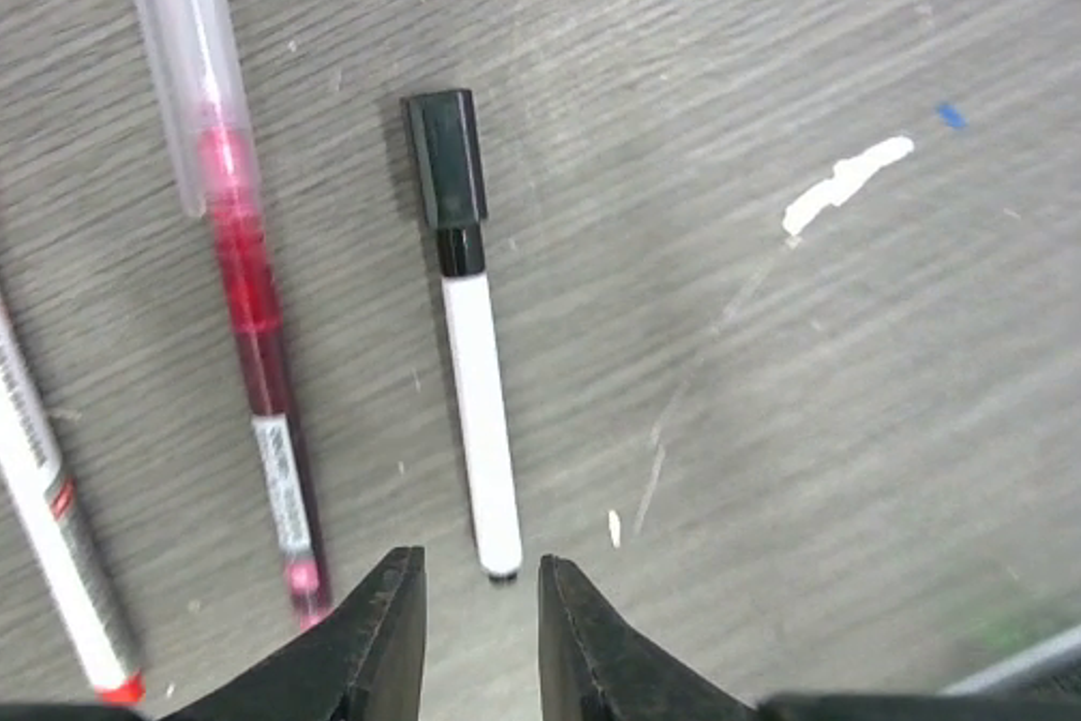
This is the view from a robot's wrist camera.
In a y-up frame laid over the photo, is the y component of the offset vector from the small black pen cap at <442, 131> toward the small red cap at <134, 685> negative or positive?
negative
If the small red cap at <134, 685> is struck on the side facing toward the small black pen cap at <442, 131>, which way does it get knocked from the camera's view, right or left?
left
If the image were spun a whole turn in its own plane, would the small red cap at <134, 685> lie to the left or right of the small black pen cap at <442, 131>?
left
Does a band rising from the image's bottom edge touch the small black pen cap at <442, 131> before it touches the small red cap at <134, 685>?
no
